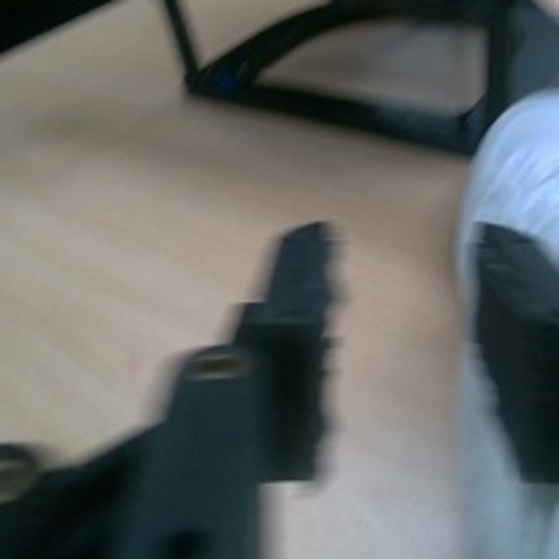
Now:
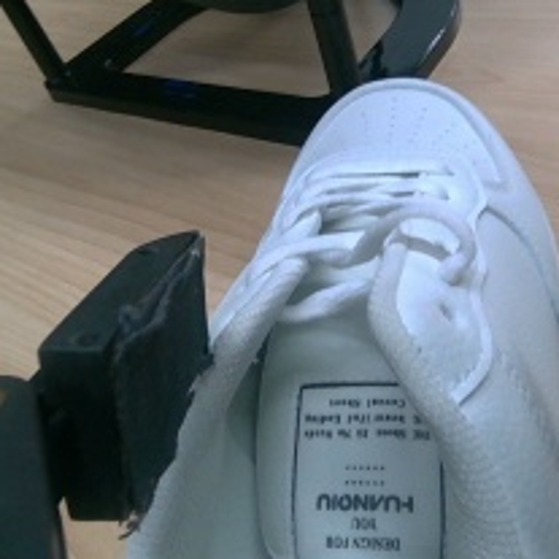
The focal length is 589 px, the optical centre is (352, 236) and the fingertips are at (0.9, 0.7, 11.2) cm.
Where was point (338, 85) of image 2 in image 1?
[495, 97]
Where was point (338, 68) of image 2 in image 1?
[499, 82]
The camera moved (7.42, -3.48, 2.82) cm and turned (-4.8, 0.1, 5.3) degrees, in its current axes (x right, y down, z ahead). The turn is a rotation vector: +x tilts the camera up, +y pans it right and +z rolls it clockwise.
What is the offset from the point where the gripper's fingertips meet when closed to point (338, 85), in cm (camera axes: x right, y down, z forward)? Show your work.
Match in image 1: (495, 97)
Lens distortion: small
Without the rotation = (495, 97) rotated by (4.8, -0.1, -5.3) degrees = (481, 31)
Disparity in x = 481 - 338 = 143 px
Pixels from centre = 481 - 352 = 129 px
Depth = (focal length * move right - pixels from centre * move ahead) / disparity = (589 * 7.42 - 129 * 2.82) / 143 = (4370.38 - 363.78) / 143 = 4006.6 / 143 = 28.0 cm
Right of the camera = (x - centre x) * depth / focal length = (338 - 352) * 28.0 / 589 = -0.7 cm
Down from the camera = (y - centre y) * depth / focal length = (85 - 236) * 28.0 / 589 = -7.2 cm
Offset = (right, down, depth) - fingertips = (-0.7, -7.2, 28.0) - (0.9, 0.7, 11.2) = (-1.6, -7.9, 16.8) cm
If I closed now, would that point be between the fingertips? no
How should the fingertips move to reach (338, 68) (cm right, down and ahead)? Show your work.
Match in image 1: (499, 82)
Lens distortion: small
Without the rotation = (499, 82) rotated by (4.8, -0.1, -5.3) degrees = (484, 15)
Disparity in x = 484 - 338 = 146 px
Pixels from centre = 484 - 352 = 132 px
Depth = (focal length * move right - pixels from centre * move ahead) / disparity = (589 * 7.42 - 132 * 2.82) / 146 = (4370.38 - 372.24) / 146 = 3998.14 / 146 = 27.4 cm
Right of the camera = (x - centre x) * depth / focal length = (338 - 352) * 27.4 / 589 = -0.7 cm
Down from the camera = (y - centre y) * depth / focal length = (68 - 236) * 27.4 / 589 = -7.8 cm
Offset = (right, down, depth) - fingertips = (-0.7, -7.8, 27.4) - (0.9, 0.7, 11.2) = (-1.6, -8.5, 16.2) cm
If I closed now, would that point be between the fingertips? no
